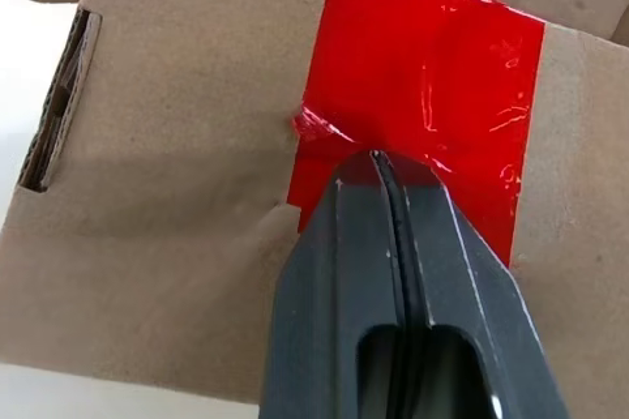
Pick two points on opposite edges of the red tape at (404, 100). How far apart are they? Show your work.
Actual span ~ 4.8 cm
Edge pixels: (306, 84), (529, 121)
Apparent span = sqrt((529 - 306)**2 + (121 - 84)**2) = 226 px
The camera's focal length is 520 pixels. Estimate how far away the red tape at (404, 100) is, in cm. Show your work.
Distance from the camera = focal length * actual span / apparent span = 520 * 4.8 / 226 = 11.0 cm
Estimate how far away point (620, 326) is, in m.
0.104
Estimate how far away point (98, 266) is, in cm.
8.7
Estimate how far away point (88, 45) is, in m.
0.093
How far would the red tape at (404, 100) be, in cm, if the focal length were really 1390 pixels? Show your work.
Distance from the camera = focal length * actual span / apparent span = 1390 * 4.8 / 226 = 29.5 cm
